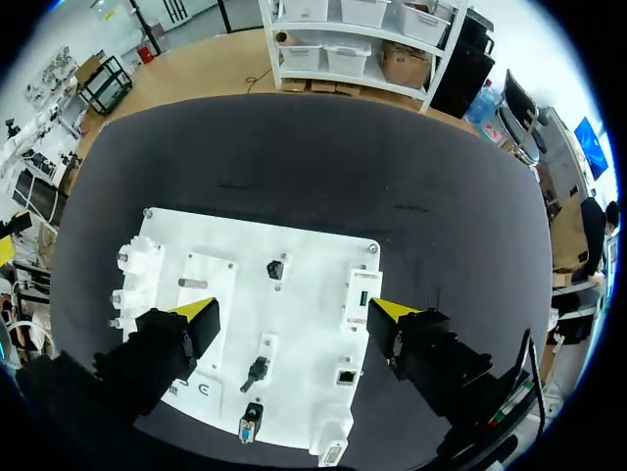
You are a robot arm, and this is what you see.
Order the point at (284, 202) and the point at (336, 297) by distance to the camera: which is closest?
Looking at the point at (284, 202) and the point at (336, 297), what sits nearer the lens is the point at (336, 297).
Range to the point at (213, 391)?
The estimated depth of the point at (213, 391) from the camera is 6.2 inches.
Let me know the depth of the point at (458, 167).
Seen from the camera, the point at (458, 167) lies at a depth of 9.2 inches.
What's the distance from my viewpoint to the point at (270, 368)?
From where the picture was taken, the point at (270, 368) is about 6.6 inches away.
